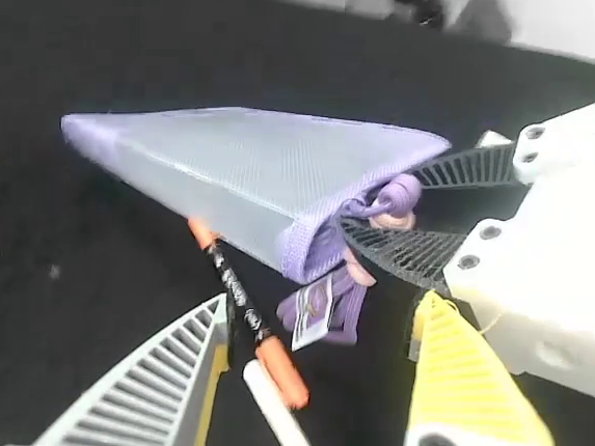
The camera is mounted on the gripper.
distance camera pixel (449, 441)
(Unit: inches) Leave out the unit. 3.0
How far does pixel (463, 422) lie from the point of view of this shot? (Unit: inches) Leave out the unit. 3.2
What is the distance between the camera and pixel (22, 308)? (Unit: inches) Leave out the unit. 10.6
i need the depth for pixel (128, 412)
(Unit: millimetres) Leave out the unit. 87
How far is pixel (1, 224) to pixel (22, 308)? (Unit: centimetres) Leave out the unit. 6.1
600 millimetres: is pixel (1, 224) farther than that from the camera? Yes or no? no
